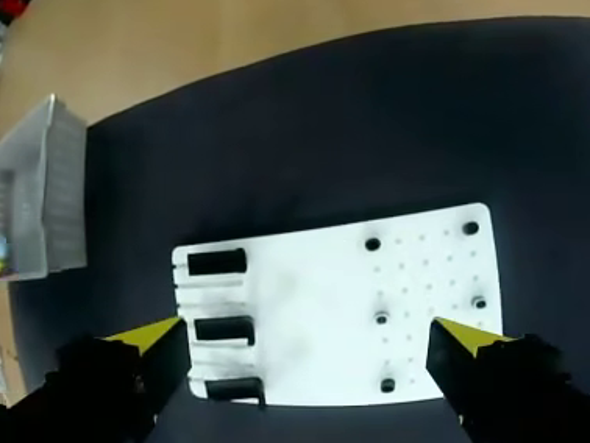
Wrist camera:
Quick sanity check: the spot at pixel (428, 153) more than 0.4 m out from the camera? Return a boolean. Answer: false
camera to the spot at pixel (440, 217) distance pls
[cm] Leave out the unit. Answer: 24.8
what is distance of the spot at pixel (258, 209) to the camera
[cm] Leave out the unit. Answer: 30.4
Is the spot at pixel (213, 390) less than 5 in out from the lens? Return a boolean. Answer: false
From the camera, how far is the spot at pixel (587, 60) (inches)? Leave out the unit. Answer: 8.2
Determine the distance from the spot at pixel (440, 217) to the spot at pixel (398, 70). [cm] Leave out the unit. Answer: 14.3
